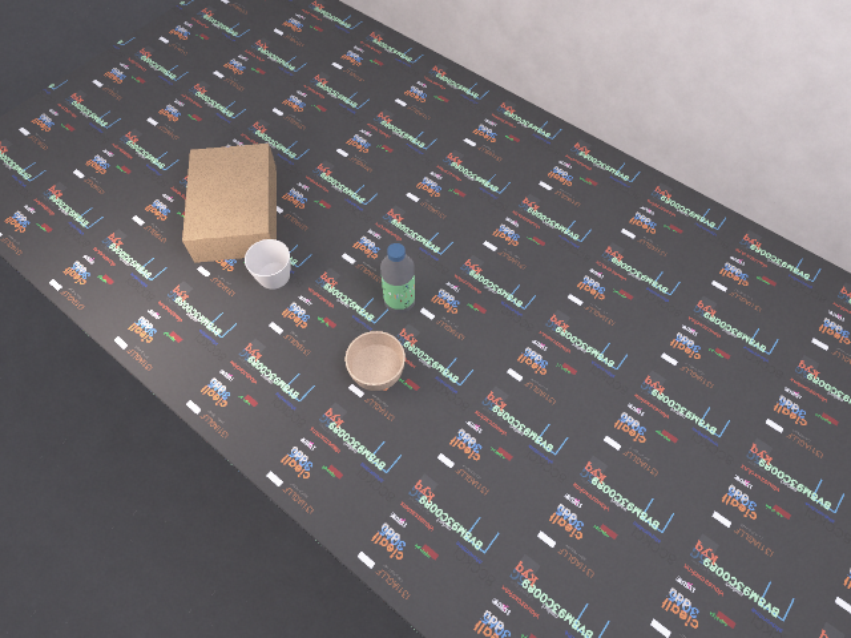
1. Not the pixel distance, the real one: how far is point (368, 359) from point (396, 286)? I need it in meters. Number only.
0.145
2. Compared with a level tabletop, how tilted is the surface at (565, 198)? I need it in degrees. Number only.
0
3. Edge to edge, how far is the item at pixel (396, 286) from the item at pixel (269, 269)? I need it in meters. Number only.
0.181
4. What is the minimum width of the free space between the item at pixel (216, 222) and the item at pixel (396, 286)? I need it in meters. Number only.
0.238
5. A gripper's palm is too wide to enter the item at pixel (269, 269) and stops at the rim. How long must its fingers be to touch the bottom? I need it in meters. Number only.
0.060
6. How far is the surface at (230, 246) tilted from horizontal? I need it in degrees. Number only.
90
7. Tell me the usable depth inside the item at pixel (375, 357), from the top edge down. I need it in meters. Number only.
0.037
